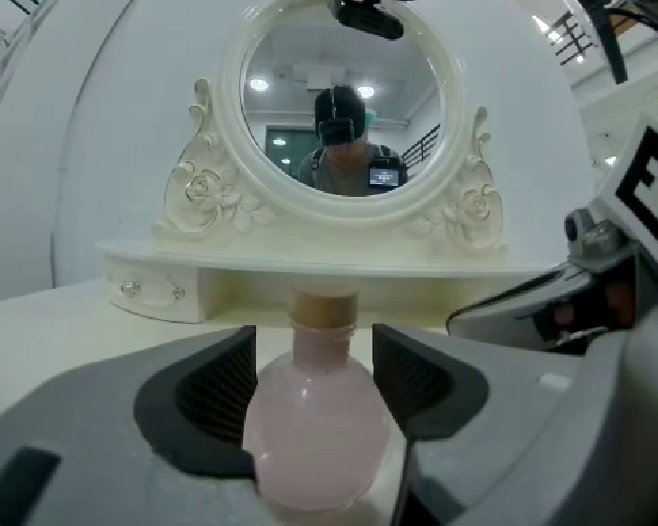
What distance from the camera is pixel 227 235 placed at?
1.051 ft

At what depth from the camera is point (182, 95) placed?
26.7 centimetres

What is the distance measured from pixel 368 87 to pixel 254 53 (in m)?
0.267

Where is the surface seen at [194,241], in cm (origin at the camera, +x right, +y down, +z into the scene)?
(-23.5, -3.1, 31.6)

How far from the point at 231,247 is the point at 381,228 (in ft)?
0.844

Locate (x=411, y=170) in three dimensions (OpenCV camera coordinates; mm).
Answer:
(161, -172, 351)

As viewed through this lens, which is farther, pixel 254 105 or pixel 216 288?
pixel 254 105

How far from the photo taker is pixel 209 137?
0.282m

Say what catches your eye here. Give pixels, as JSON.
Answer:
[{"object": "counter", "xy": [4, 326]}, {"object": "small container", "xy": [312, 442]}]

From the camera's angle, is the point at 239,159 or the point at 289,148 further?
the point at 289,148

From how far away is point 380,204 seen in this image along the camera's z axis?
1.047ft

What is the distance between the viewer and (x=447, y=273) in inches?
9.24

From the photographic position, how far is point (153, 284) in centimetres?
20.6

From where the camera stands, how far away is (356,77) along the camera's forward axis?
0.323m

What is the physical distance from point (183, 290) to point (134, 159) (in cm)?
35.7

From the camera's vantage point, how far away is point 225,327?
0.240 meters

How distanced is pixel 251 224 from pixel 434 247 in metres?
0.327
